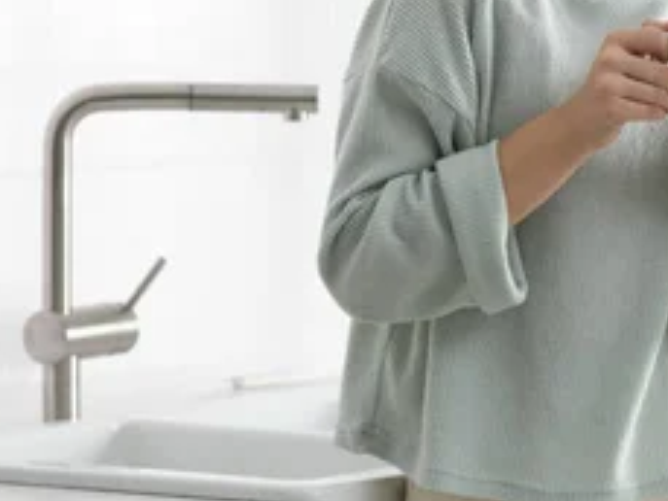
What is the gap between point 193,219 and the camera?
183 inches

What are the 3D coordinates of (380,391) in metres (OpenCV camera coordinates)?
(0.04, 0.11, 3.36)

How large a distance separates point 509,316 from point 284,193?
156 cm

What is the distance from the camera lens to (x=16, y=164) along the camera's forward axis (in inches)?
171

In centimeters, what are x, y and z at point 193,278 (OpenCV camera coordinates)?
(-15, 3, 466)

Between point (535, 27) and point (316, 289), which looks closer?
point (535, 27)

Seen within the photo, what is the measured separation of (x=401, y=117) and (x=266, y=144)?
155 centimetres

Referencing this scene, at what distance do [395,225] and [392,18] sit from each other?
0.57 ft

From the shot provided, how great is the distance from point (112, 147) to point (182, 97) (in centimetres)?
37

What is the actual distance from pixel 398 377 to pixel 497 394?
0.35 feet

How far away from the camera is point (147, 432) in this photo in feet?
13.4

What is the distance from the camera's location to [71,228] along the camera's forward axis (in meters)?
4.21

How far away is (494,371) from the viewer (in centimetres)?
327

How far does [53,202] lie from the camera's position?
4.19 meters

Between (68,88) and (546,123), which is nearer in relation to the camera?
(546,123)

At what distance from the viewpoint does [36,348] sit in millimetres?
4198

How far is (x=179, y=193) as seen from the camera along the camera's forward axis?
4626 millimetres

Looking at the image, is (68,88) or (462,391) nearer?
(462,391)

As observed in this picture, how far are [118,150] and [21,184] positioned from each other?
0.60 ft

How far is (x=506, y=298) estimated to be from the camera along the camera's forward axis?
3.16m

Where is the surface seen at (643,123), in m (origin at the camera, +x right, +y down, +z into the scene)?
(0.23, -0.10, 3.28)
